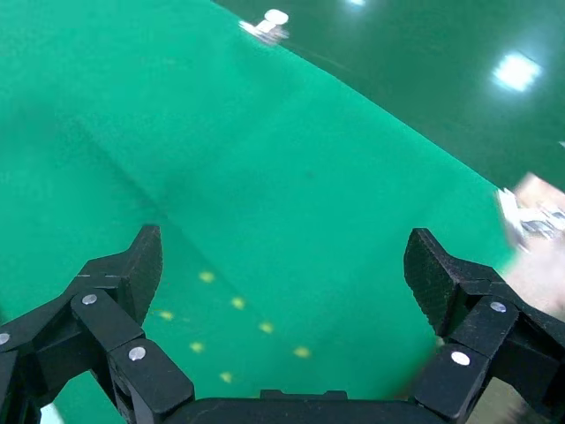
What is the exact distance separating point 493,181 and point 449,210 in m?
0.071

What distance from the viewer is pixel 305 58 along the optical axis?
63.7 centimetres

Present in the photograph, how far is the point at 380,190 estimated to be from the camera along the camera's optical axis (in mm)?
514

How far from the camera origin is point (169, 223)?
0.546 meters

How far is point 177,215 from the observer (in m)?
0.546

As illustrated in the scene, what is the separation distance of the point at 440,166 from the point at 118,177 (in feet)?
1.544

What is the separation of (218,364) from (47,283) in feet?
0.938

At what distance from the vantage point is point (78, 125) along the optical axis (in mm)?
642

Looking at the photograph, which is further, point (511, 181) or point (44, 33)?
point (44, 33)

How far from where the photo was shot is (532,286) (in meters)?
0.457

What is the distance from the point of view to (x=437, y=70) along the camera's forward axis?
58.4cm

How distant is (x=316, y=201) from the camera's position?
52.0cm

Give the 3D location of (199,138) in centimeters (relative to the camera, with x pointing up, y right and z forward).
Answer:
(11.4, -12.8, 59.0)

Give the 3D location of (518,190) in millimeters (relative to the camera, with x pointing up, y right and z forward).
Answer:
(27, 298, 500)

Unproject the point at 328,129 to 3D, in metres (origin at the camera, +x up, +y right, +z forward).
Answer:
(0.118, 0.065, 0.557)

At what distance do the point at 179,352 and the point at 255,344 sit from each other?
0.321 feet

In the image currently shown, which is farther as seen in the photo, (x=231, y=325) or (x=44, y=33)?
(x=44, y=33)

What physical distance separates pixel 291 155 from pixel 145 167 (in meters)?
0.230

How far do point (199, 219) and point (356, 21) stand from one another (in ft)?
1.373

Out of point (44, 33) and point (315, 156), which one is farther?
point (44, 33)

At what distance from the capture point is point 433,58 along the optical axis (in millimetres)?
593
